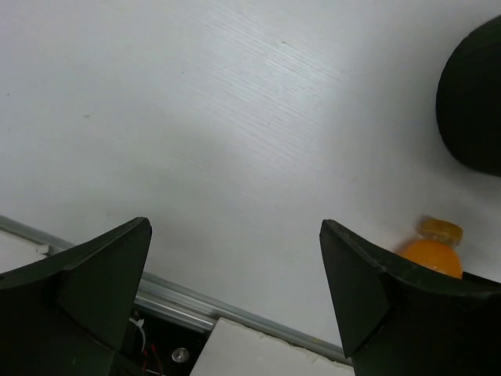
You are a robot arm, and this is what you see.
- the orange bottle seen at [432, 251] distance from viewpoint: 35 cm
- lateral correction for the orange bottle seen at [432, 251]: right
